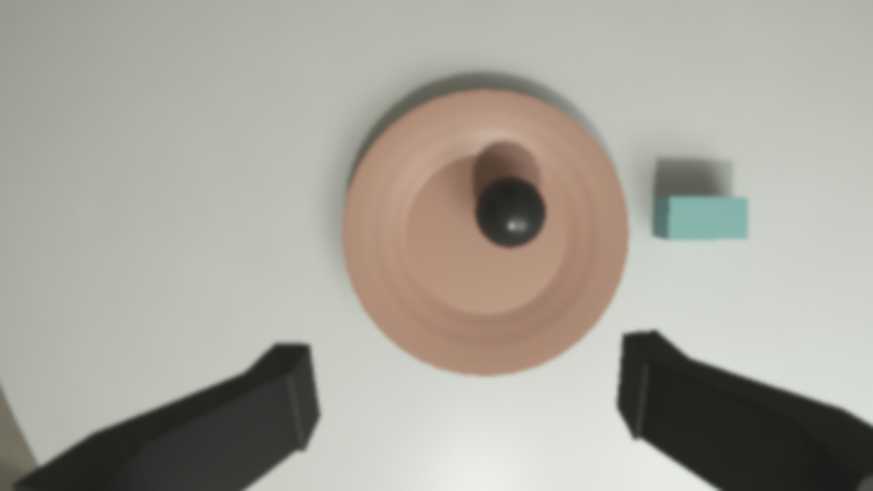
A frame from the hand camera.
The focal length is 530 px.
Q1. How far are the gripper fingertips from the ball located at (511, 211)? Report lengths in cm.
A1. 22.3 cm

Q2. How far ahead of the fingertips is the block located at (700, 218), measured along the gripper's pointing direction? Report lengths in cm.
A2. 23.9 cm

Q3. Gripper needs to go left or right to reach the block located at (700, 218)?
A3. Right

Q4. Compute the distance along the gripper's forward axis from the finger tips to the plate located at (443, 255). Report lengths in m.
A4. 0.267 m

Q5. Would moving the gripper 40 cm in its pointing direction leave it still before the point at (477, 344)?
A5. Nope

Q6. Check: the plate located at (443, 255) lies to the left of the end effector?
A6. Yep

